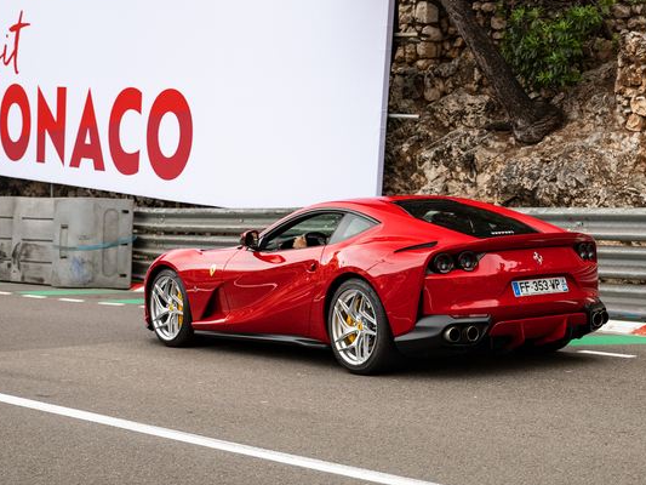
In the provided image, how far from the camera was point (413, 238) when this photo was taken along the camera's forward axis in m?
6.40

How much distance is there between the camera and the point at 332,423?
5.28m

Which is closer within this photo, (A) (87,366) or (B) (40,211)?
(A) (87,366)

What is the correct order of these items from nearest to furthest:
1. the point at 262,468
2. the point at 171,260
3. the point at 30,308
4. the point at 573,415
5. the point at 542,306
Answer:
the point at 262,468 → the point at 573,415 → the point at 542,306 → the point at 171,260 → the point at 30,308

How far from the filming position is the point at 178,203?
18534mm

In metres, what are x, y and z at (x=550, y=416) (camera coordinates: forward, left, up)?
(5.33, -1.35, -1.03)

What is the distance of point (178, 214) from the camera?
14342 mm

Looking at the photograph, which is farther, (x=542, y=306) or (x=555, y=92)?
(x=555, y=92)

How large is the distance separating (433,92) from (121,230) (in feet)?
21.4

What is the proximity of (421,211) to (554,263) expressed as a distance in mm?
1072

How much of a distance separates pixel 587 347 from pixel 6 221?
1099 cm

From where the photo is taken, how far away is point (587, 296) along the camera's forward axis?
21.6 ft

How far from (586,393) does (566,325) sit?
0.71 m

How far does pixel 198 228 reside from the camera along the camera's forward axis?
14.0m

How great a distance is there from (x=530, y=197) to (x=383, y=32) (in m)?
3.58

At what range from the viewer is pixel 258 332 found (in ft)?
24.5

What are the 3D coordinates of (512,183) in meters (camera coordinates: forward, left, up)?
(14.92, -3.13, 0.97)

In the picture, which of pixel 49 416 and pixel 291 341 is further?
pixel 291 341

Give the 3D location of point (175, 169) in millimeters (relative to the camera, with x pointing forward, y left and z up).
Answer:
(16876, 2763, 1370)

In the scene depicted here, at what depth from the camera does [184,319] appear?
816cm

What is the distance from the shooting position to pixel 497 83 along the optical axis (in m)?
15.0

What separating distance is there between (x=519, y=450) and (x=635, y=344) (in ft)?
12.6

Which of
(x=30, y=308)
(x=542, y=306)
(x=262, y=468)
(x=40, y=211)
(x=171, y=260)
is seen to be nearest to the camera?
(x=262, y=468)
